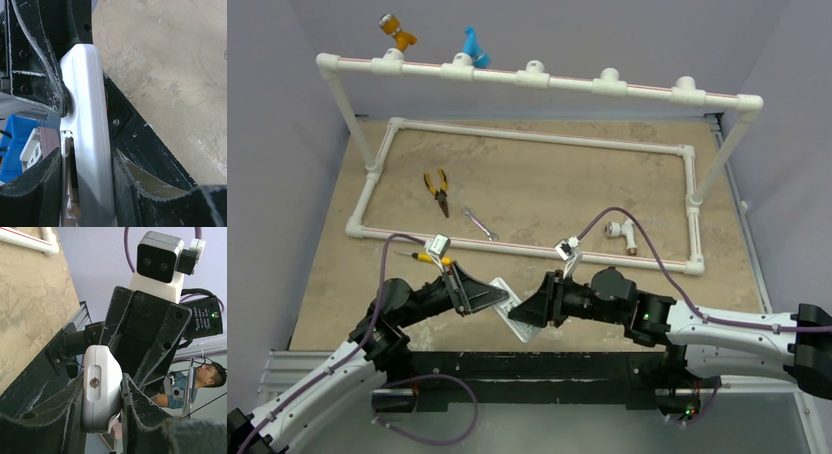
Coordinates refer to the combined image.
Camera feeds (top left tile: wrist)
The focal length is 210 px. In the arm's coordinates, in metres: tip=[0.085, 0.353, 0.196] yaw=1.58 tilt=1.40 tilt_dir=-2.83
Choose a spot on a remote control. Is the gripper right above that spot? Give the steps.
Remote control: at (90, 113)
Where the gripper would land: (220, 171)
Error right in the image ≈ 0.030 m, after correcting for the viewing angle (in raw pixels, the point is left of the landing spot)
Error up in the image ≈ 0.015 m
Image right, in the arm's axes = (cos(yaw), sin(yaw)) = (cos(1.58), sin(1.58)) = (-0.009, 1.000)
Image up, in the arm's axes = (-sin(yaw), cos(yaw)) = (-1.000, -0.009)
Move = error right × image right + error up × image up = 0.030 × (-0.009, 1.000) + 0.015 × (-1.000, -0.009) = (-0.015, 0.030) m
Target = tip + move = (0.085, 0.353) + (-0.015, 0.030) = (0.070, 0.383) m
Distance to move = √((-0.015)² + 0.030²) = 0.034 m
Lined up (within 0.02 m)? 0.034 ≥ 0.02, so no
